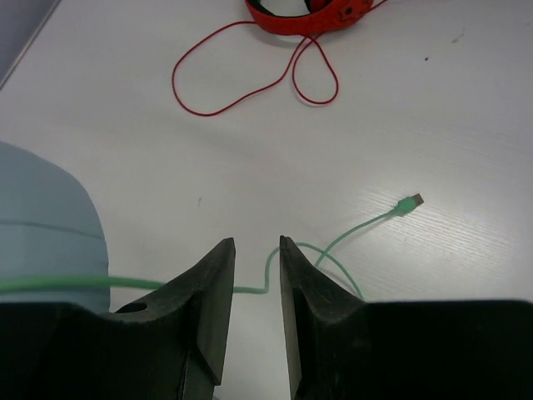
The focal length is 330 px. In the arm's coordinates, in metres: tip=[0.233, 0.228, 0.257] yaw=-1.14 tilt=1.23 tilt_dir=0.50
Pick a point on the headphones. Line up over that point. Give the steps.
Headphones: at (328, 14)
Where the gripper would land: (306, 290)
Error right in the picture ≈ 0.049 m
Error up in the picture ≈ 0.320 m
Picture right, in the arm's axes = (cos(yaw), sin(yaw)) = (cos(-1.14), sin(-1.14)) = (0.418, -0.909)
Picture up, in the arm's axes = (-sin(yaw), cos(yaw)) = (0.909, 0.418)
Move = error right * picture right + error up * picture up = 0.049 * (0.418, -0.909) + 0.320 * (0.909, 0.418) = (0.311, 0.089) m
Target = tip + move = (0.233, 0.228) + (0.311, 0.089) = (0.544, 0.317) m
Distance to move = sqrt(0.311^2 + 0.089^2) = 0.323 m
Lined up to begin with (within 0.02 m)? 0.323 >= 0.02, so no
